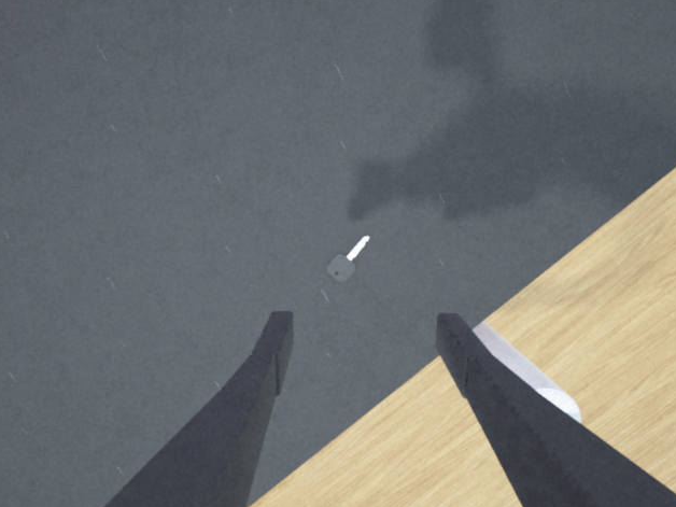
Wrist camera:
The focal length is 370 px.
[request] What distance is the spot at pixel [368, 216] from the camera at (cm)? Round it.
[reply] roughly 39cm
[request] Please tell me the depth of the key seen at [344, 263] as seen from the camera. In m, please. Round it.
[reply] roughly 0.40m
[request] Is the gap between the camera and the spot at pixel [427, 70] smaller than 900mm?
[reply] yep
